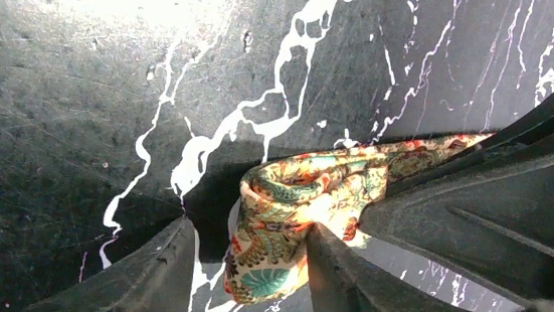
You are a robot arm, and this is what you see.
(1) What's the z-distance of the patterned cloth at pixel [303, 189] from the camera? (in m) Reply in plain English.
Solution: I'd say 0.147 m.
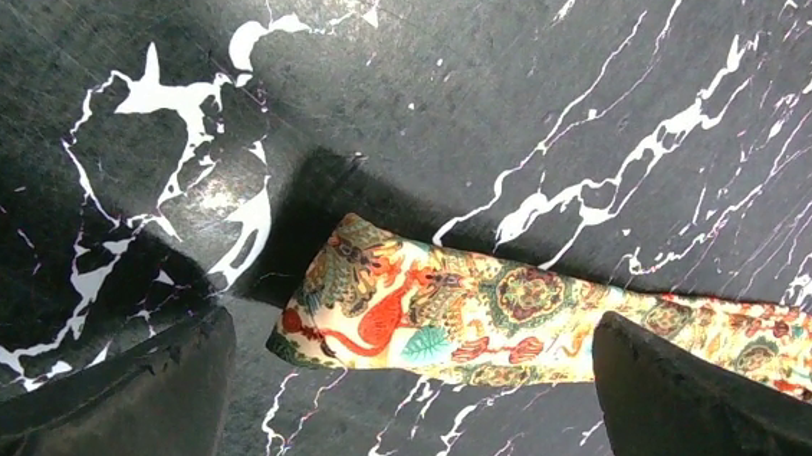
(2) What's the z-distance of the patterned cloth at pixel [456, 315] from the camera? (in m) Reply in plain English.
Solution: I'd say 0.172 m.
